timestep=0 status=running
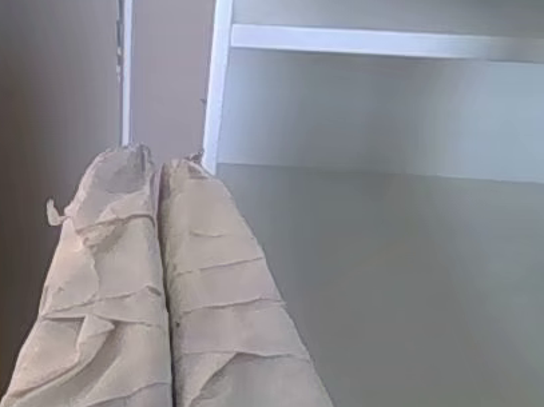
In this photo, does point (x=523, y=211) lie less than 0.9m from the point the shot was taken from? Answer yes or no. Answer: No.
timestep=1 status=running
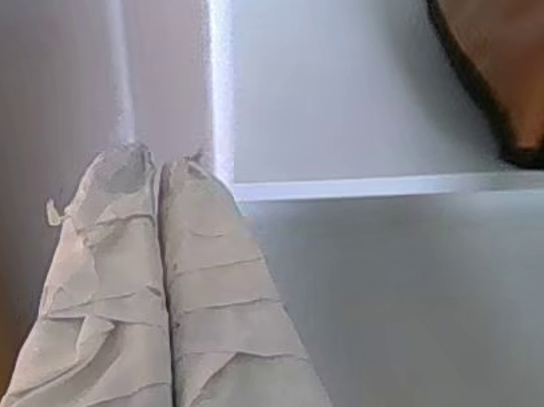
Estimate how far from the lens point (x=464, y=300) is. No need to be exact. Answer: 1.2m.
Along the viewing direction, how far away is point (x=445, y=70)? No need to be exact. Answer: 0.8m.
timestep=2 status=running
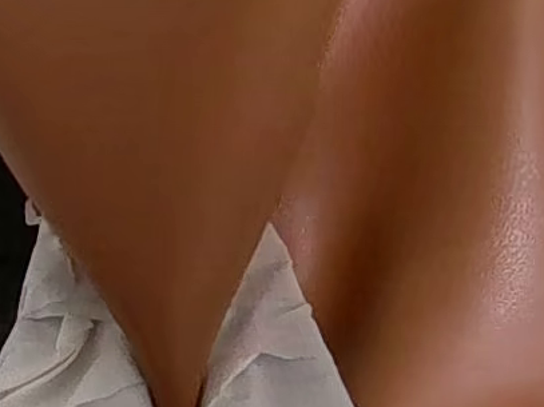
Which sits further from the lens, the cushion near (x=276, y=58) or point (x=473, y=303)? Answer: Point (x=473, y=303).
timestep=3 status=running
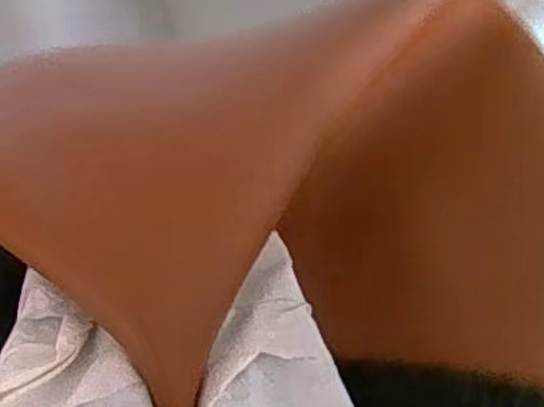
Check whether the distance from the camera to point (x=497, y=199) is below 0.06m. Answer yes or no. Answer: No.
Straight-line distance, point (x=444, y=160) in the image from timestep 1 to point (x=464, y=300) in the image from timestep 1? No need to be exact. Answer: 0.5m.
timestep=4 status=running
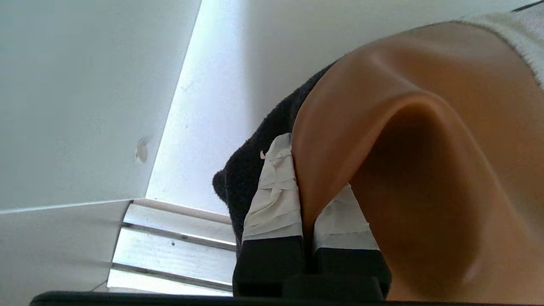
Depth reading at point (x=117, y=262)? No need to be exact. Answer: 0.3m.
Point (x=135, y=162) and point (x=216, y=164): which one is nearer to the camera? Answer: Point (x=135, y=162).
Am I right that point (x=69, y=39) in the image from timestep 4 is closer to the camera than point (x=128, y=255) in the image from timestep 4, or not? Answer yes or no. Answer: Yes.
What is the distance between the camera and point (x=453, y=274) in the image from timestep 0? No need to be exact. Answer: 1.1m.
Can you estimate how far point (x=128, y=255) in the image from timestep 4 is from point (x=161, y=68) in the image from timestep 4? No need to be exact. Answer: 0.2m.
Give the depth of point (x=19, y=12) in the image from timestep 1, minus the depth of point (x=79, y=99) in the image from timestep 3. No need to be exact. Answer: 0.3m.
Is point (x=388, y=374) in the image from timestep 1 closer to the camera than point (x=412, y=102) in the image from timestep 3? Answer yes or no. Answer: No.
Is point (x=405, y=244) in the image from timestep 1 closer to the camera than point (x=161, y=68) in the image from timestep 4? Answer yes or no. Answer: No.
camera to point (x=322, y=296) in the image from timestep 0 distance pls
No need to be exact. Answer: 1.1m.
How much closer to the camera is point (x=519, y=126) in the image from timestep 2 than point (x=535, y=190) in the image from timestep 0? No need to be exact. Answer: 1.1m.
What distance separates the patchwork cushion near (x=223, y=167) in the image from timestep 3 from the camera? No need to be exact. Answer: 0.1m.
